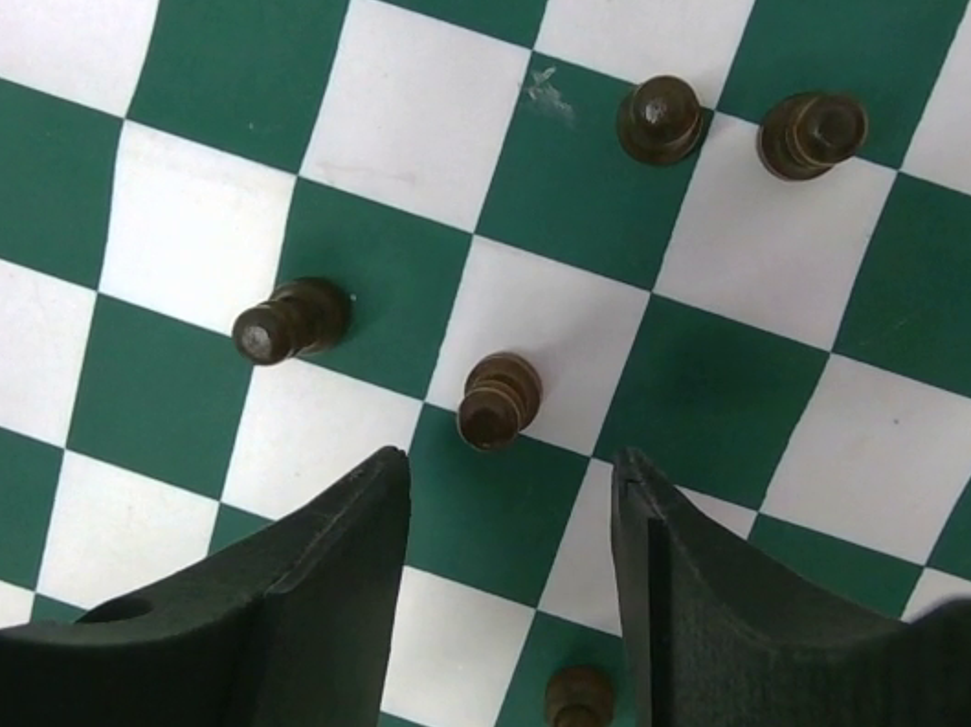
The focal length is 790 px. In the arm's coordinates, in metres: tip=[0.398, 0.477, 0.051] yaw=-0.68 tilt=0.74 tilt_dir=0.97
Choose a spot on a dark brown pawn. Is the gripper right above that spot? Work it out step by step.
Dark brown pawn: at (296, 325)
Going straight down, the gripper lands at: (517, 444)
Gap right in the picture ≈ -0.038 m
Gap up in the picture ≈ 0.027 m
Picture right, in the arm's axes = (cos(yaw), sin(yaw)) = (cos(-0.68), sin(-0.68)) = (0.778, -0.629)
Picture up, in the arm's axes = (-sin(yaw), cos(yaw)) = (0.629, 0.778)
Move = gap right × picture right + gap up × picture up = -0.038 × (0.778, -0.629) + 0.027 × (0.629, 0.778) = (-0.013, 0.045) m
New position = tip + move = (0.398, 0.477) + (-0.013, 0.045) = (0.385, 0.522) m
Length of the move = √((-0.013)² + 0.045²) = 0.047 m
Lined up (within 0.02 m)? 0.047 ≥ 0.02, so no
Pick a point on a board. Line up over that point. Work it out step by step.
Board: at (955, 357)
Going straight down, the gripper lands at: (517, 444)
Gap right in the picture ≈ 0.088 m
Gap up in the picture ≈ 0.021 m
Picture right, in the arm's axes = (cos(yaw), sin(yaw)) = (cos(-0.68), sin(-0.68)) = (0.778, -0.629)
Picture up, in the arm's axes = (-sin(yaw), cos(yaw)) = (0.629, 0.778)
Move = gap right × picture right + gap up × picture up = 0.088 × (0.778, -0.629) + 0.021 × (0.629, 0.778) = (0.082, -0.039) m
New position = tip + move = (0.398, 0.477) + (0.082, -0.039) = (0.480, 0.438) m
Length of the move = √(0.082² + (-0.039)²) = 0.091 m
Lined up already (within 0.02 m)? 0.091 ≥ 0.02, so no
